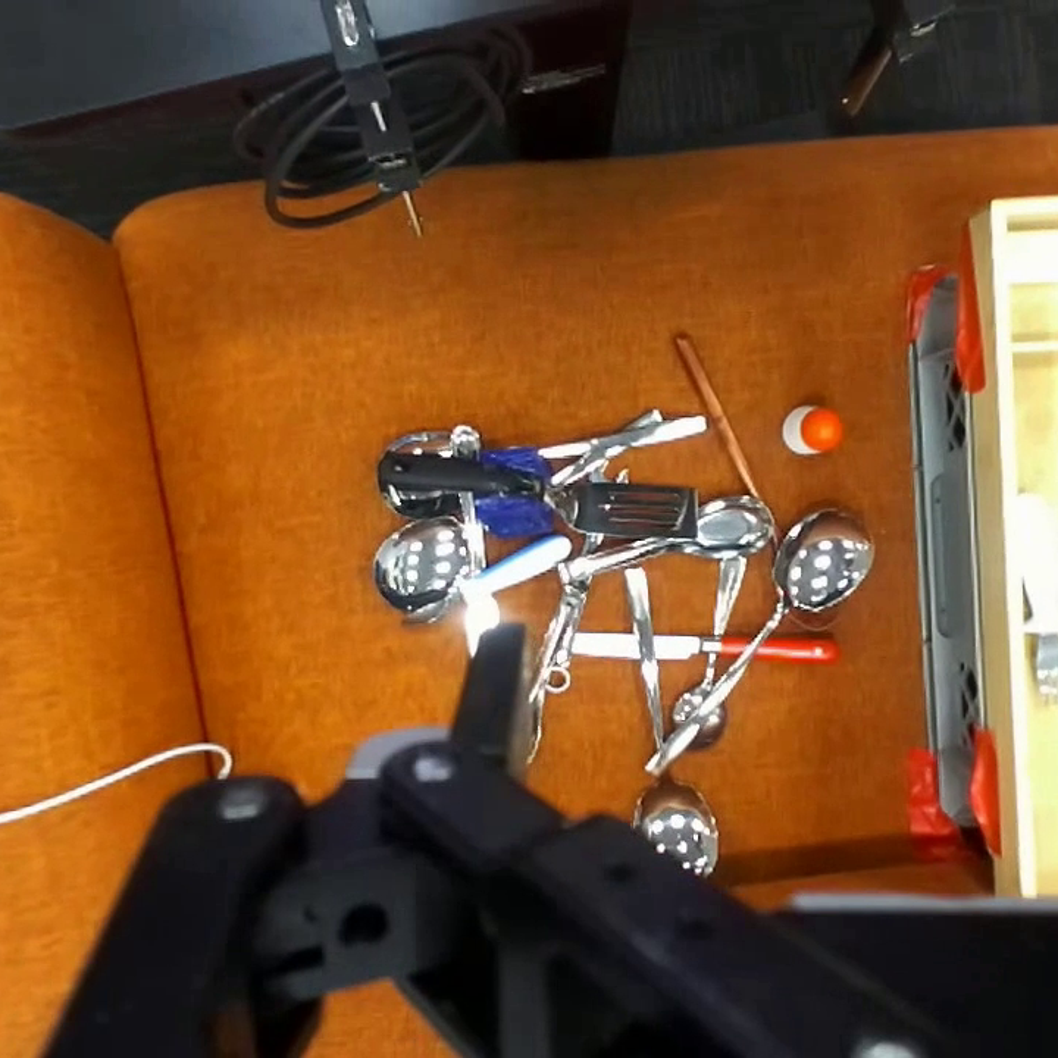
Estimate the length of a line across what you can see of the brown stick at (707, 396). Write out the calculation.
True span ≈ 12.7 cm
Edges: (677, 333), (754, 495)
Apparent span = sqrt((754 - 677)^2 + (495 - 333)^2) = 179 px
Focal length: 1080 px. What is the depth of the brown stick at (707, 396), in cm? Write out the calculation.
Depth = focal length * true span / apparent span = 1080 * 12.7 / 179 = 76.6 cm
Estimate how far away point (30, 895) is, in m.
0.669
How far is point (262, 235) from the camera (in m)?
0.765
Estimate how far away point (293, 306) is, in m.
0.766
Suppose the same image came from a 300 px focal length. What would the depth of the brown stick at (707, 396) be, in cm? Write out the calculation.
Depth = focal length * true span / apparent span = 300 * 12.7 / 179 = 21.3 cm
